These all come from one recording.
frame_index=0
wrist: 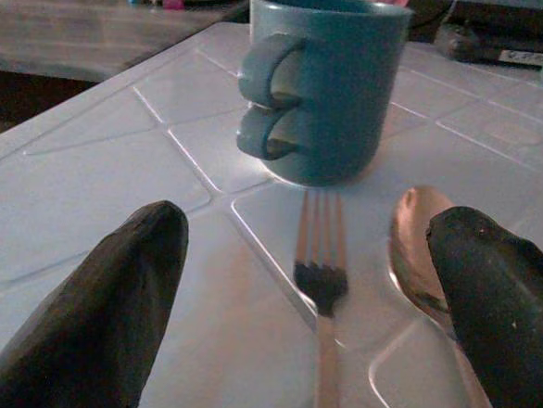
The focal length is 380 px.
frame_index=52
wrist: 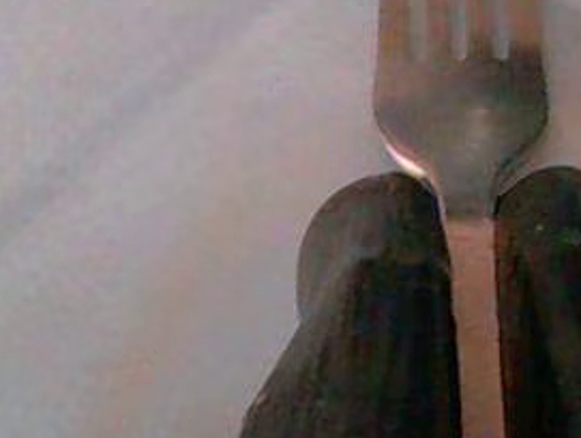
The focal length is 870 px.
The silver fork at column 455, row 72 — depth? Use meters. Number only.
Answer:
0.116
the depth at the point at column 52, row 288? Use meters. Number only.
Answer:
0.112
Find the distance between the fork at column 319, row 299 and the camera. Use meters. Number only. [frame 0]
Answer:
0.136
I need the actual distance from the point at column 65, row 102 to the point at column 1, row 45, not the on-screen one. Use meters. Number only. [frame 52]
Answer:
0.020
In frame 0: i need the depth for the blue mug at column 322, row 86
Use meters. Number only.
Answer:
0.171
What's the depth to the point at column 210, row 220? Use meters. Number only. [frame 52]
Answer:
0.111
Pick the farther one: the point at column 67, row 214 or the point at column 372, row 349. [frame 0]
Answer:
point at column 67, row 214
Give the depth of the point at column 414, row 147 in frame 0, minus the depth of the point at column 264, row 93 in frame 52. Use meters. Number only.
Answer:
0.138
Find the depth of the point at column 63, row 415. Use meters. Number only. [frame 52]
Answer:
0.102
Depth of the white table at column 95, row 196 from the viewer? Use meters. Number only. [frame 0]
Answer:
0.184
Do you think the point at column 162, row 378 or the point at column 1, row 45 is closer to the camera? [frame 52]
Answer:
point at column 162, row 378
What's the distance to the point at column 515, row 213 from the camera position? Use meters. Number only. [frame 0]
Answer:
0.196
